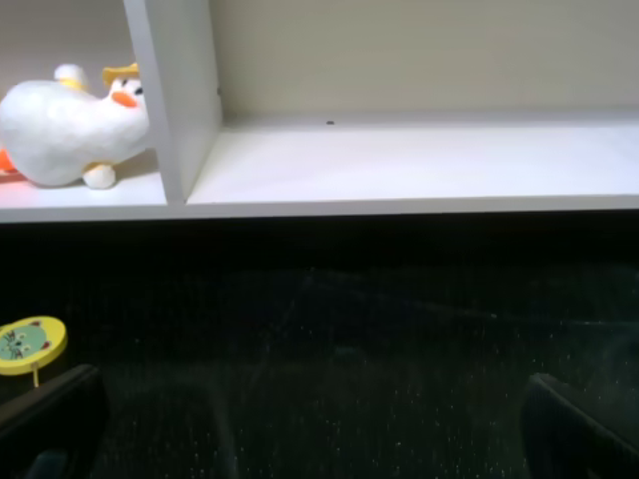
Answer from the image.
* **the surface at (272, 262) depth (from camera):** 38.7 cm
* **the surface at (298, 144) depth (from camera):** 39.6 cm
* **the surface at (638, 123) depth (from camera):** 43.0 cm
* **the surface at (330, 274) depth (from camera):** 37.1 cm
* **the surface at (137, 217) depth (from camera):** 31.0 cm
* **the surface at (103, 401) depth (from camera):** 9.5 cm
